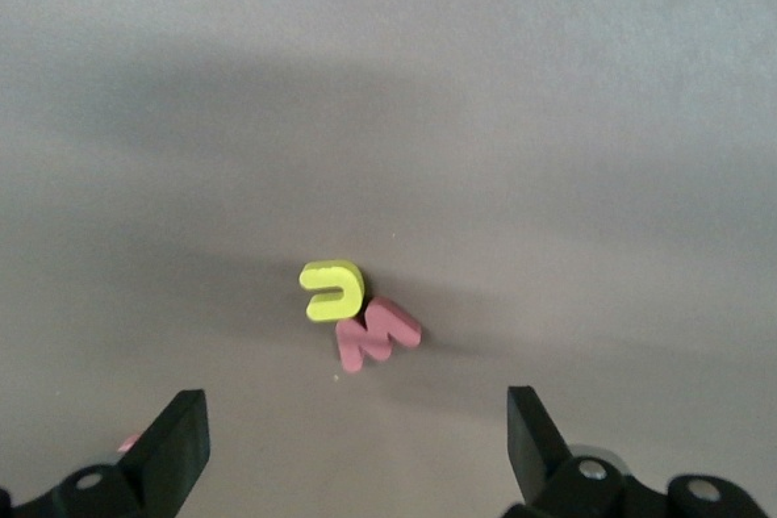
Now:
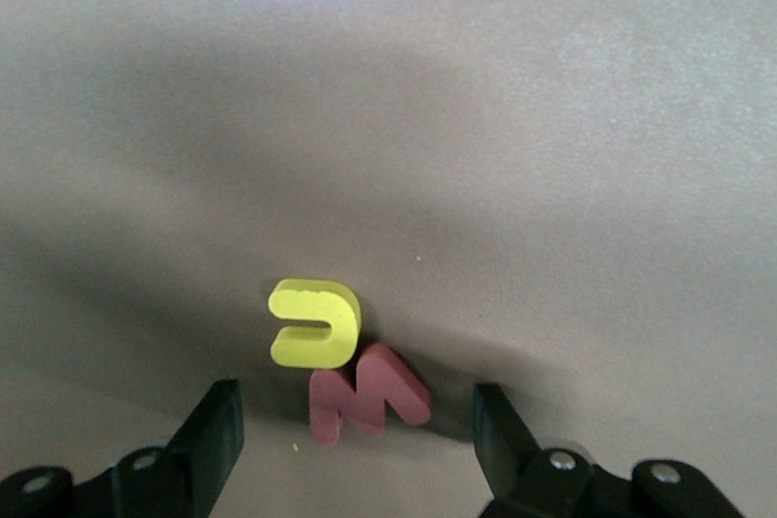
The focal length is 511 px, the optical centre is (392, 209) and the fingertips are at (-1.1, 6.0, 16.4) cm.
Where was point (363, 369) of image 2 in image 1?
[370, 315]
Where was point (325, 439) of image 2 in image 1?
[353, 366]
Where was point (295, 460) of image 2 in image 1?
[336, 381]
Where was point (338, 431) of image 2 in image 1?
[360, 359]
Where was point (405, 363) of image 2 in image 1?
[399, 307]
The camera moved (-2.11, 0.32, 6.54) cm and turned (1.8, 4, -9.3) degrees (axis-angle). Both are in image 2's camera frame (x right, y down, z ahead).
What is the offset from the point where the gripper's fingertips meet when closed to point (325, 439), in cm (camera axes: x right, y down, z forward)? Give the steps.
Match in image 1: (353, 366)
Lens distortion: small
Without the rotation = (353, 366) rotated by (-1.8, -4, 9.3) degrees = (290, 374)
Parallax in y = 374 - 439 = -65 px
Pixels from centre = 374 - 209 = 165 px
Depth = (focal length × move down - pixels from centre × move ahead) / parallax = (511 × 0.32 - 165 × 6.54) / (-65) = (163.52 - 1079.1) / (-65) = -915.58 / (-65) = 14.1 cm
Right of the camera = (x - centre x) × depth / focal length = (325 - 392) × 14.1 / 511 = -1.8 cm
Down from the camera = (y - centre y) × depth / focal length = (439 - 209) × 14.1 / 511 = 6.3 cm
Offset = (right, down, depth) - fingertips = (-1.8, 6.3, 14.1) - (-1.1, 6.0, 16.4) = (-0.7, 0.3, -2.3) cm
Would closing now pinch that exact spot? yes
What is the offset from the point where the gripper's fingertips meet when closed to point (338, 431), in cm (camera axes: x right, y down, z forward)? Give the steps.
Match in image 1: (360, 359)
Lens distortion: small
Without the rotation = (360, 359) rotated by (-1.8, -4, 9.3) degrees = (298, 368)
Parallax in y = 368 - 431 = -63 px
Pixels from centre = 368 - 209 = 159 px
Depth = (focal length × move down - pixels from centre × move ahead) / parallax = (511 × 0.32 - 159 × 6.54) / (-63) = (163.52 - 1039.86) / (-63) = -876.34 / (-63) = 13.9 cm
Right of the camera = (x - centre x) × depth / focal length = (338 - 392) × 13.9 / 511 = -1.5 cm
Down from the camera = (y - centre y) × depth / focal length = (431 - 209) × 13.9 / 511 = 6.0 cm
Offset = (right, down, depth) - fingertips = (-1.5, 6.0, 13.9) - (-1.1, 6.0, 16.4) = (-0.4, 0.0, -2.5) cm
Would closing now pinch that exact spot? yes
